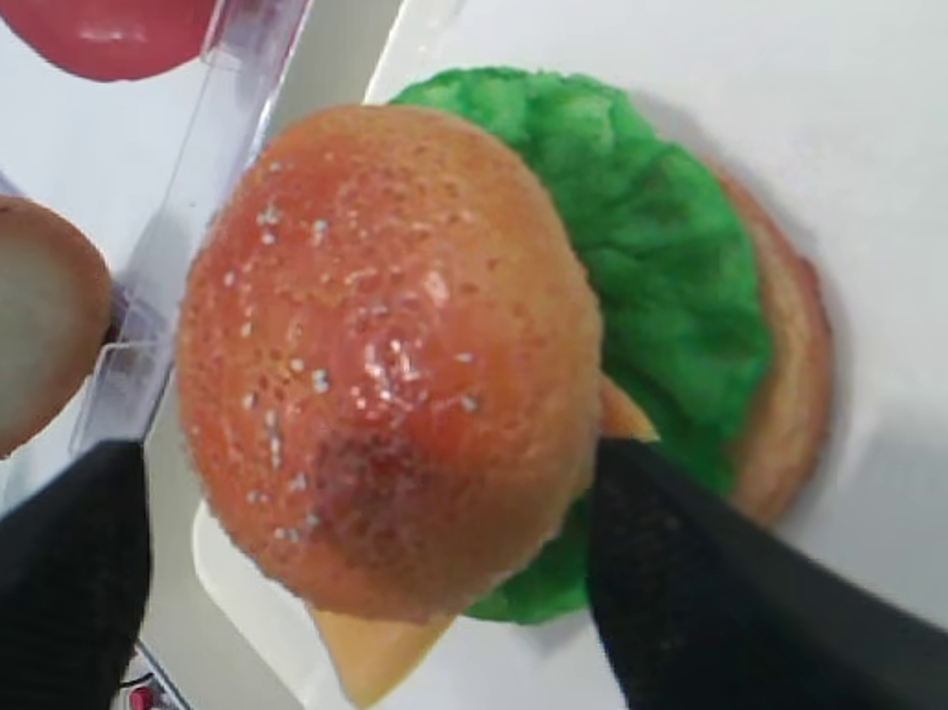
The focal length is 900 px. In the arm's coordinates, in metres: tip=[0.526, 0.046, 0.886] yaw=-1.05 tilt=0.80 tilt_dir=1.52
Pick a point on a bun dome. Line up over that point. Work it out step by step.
Bun dome: at (384, 362)
Spot straight below the gripper: (376, 495)
Gap right in the picture ≈ 0.002 m
Gap up in the picture ≈ 0.019 m
Picture right, in the arm's axes = (cos(yaw), sin(yaw)) = (cos(-1.05), sin(-1.05)) = (0.498, -0.867)
Picture up, in the arm's axes = (-sin(yaw), cos(yaw)) = (0.867, 0.498)
Move = gap right × picture right + gap up × picture up = 0.002 × (0.498, -0.867) + 0.019 × (0.867, 0.498) = (0.017, 0.008) m
Goal = tip + move = (0.526, 0.046) + (0.017, 0.008) = (0.543, 0.054) m
Distance to move = √(0.017² + 0.008²) = 0.019 m
Lined up before moving (within 0.02 m)? 0.019 < 0.02, so yes
